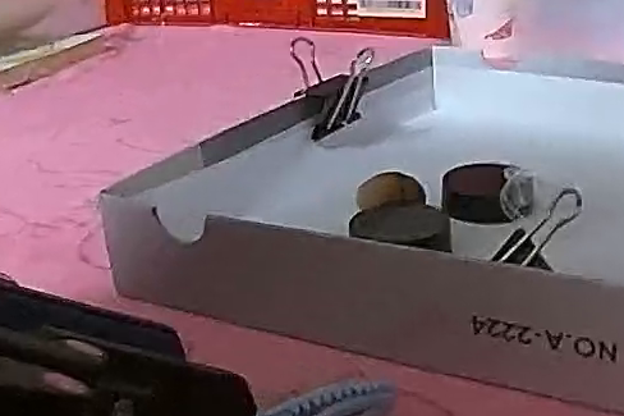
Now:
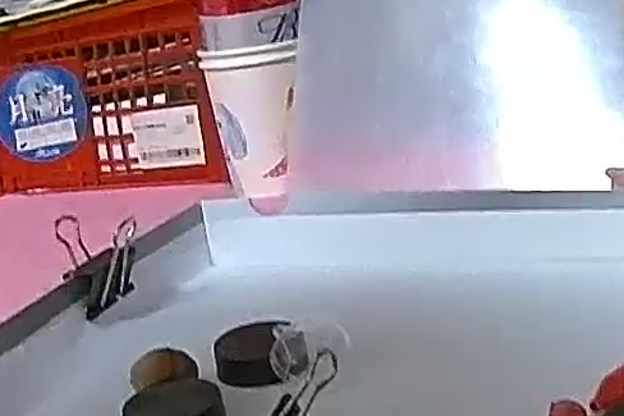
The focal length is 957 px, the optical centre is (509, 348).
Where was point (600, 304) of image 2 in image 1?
out of view
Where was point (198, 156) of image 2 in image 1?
[419, 10]
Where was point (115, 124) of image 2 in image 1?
out of view
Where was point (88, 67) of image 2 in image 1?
out of view
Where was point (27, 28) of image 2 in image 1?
out of view
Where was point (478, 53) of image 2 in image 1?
out of view
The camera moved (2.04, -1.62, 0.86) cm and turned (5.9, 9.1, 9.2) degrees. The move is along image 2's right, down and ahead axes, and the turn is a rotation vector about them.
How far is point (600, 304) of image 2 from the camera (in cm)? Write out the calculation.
In image 1: out of view, so can't triangulate
Depth by eye ≈ 36.3 cm
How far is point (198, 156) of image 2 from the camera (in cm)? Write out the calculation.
In image 1: (419, 10)
Lens distortion: too large to triangulate
Depth by eye ≈ 65.4 cm
